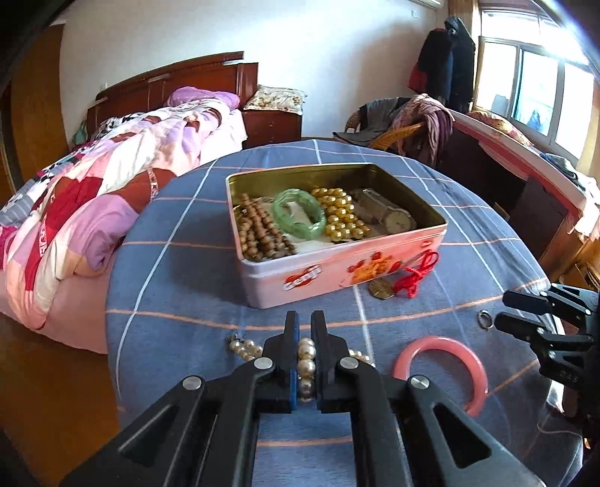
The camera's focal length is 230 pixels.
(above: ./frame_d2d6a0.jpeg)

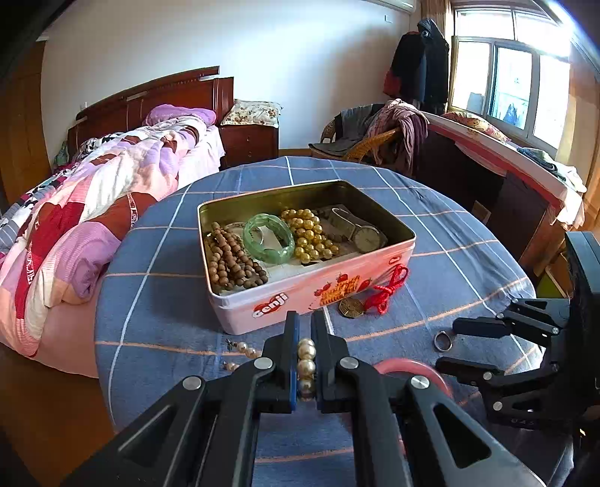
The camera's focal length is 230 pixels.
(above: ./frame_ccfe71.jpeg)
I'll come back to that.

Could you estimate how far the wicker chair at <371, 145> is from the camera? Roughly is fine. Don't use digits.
Ninety-nine centimetres
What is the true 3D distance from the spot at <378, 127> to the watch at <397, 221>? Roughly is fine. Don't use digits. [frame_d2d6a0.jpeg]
One hundred thirty-one centimetres
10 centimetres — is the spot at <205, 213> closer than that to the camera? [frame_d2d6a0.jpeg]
No
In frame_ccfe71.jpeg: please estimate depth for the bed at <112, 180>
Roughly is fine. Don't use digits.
Fifty-three centimetres
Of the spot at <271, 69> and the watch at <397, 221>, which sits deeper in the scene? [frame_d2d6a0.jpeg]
The spot at <271, 69>
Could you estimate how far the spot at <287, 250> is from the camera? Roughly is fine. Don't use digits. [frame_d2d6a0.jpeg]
Twenty-one centimetres
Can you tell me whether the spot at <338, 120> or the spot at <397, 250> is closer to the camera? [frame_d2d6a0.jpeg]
The spot at <397, 250>
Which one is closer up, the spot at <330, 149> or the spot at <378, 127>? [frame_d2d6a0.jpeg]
The spot at <330, 149>
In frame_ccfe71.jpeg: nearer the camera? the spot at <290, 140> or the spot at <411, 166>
The spot at <411, 166>
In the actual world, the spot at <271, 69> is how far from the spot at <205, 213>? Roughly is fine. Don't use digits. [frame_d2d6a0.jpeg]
Two hundred twenty-seven centimetres
